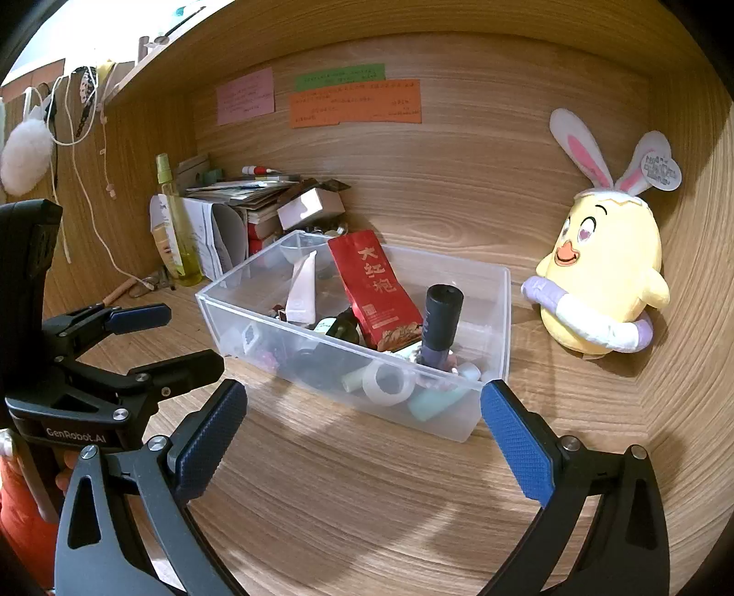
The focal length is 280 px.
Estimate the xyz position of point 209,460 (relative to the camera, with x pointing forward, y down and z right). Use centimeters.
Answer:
(7.0, 4.9, -4.8)

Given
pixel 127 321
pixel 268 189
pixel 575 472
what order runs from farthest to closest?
pixel 268 189, pixel 127 321, pixel 575 472

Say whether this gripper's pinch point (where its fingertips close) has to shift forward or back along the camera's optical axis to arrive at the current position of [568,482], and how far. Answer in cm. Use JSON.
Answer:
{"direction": "back", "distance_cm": 8.1}

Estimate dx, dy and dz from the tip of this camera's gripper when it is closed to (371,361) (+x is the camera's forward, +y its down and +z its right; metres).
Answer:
(0.045, -0.001, 0.005)

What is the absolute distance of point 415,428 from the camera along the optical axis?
0.20m

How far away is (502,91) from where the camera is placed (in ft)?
0.80

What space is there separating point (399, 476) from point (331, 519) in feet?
0.19

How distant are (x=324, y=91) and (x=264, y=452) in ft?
1.50

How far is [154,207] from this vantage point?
400mm

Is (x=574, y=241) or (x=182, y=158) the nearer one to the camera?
(x=574, y=241)

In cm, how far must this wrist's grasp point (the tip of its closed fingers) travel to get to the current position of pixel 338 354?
5.9

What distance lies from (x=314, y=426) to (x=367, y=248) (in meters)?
0.18

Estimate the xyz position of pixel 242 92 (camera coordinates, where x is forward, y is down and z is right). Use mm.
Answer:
(371, -381, -215)

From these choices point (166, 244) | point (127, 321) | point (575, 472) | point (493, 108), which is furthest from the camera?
point (166, 244)

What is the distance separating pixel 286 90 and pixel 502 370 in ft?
1.57

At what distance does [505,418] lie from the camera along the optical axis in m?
0.09

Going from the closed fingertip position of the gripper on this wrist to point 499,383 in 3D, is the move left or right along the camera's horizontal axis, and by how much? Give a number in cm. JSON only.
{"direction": "right", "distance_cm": 5.4}

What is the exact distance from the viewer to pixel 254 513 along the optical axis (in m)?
0.14

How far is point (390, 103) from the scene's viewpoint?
31.3 cm

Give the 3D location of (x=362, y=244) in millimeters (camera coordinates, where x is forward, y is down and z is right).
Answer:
(298, -64, 0)

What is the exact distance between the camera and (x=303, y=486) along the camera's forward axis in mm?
166

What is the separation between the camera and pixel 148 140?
0.36 metres

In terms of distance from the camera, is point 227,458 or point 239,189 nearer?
point 227,458

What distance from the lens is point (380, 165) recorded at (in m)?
0.37

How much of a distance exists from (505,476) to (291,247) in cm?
33.1

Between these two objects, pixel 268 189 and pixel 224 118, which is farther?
pixel 224 118

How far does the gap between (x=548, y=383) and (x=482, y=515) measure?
148 millimetres
